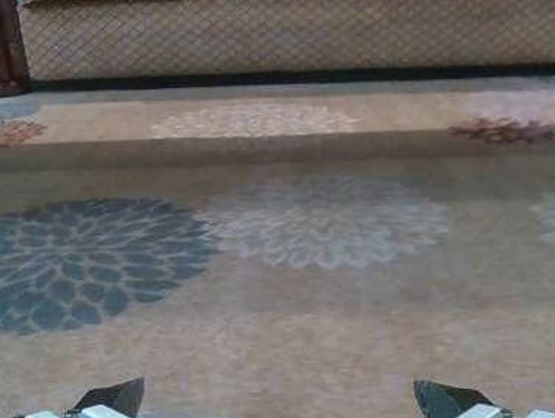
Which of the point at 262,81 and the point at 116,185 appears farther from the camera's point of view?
the point at 262,81

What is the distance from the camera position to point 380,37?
1687 millimetres

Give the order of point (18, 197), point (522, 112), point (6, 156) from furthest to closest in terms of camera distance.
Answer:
1. point (522, 112)
2. point (6, 156)
3. point (18, 197)

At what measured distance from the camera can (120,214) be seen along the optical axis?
810mm

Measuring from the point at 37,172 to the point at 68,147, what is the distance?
15.6cm

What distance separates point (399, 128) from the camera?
1.212 metres

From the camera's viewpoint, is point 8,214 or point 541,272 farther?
point 8,214

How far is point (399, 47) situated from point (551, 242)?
1.121 meters

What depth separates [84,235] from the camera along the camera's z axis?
74.6cm

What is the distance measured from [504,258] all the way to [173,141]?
0.721 metres

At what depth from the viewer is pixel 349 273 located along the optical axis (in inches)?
24.64

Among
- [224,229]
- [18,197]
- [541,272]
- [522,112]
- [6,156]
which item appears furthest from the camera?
[522,112]

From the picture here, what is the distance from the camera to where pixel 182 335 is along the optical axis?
522 millimetres

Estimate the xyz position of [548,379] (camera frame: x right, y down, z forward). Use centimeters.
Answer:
(21.6, 13.6, 45.5)

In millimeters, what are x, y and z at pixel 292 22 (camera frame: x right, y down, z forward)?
(39, -524, 1681)

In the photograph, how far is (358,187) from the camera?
88.5cm

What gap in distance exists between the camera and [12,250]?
0.707 m

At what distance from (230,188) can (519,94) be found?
0.937 meters

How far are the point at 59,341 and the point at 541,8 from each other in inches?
63.20

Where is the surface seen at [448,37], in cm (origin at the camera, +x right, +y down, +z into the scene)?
(47.9, -47.8, 167.9)

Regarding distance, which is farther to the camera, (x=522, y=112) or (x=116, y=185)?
(x=522, y=112)

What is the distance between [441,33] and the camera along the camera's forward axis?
1.678 meters

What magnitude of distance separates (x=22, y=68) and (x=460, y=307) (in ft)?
5.161
